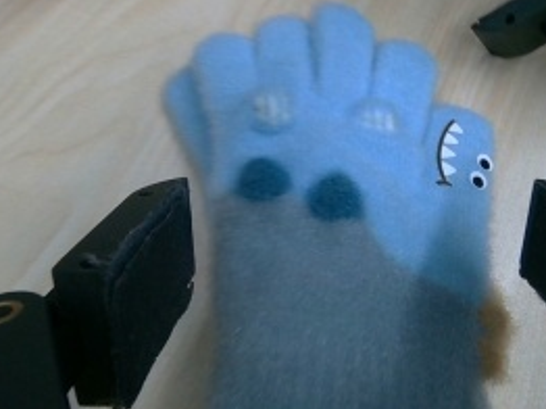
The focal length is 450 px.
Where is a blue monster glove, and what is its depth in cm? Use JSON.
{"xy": [344, 167], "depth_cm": 11.9}
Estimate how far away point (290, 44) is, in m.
0.137
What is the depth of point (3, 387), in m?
0.048
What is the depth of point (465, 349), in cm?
8.9
